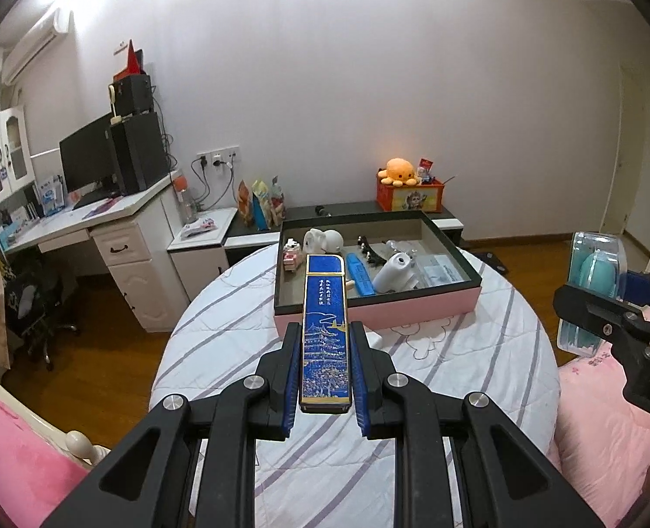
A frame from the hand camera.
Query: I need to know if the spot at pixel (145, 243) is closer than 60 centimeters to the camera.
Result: No
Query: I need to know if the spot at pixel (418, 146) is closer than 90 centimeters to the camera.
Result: No
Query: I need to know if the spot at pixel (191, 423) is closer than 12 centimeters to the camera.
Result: Yes
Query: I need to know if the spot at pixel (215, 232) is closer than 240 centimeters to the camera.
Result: Yes
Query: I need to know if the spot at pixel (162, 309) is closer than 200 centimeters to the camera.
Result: Yes
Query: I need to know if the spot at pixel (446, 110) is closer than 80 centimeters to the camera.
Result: No
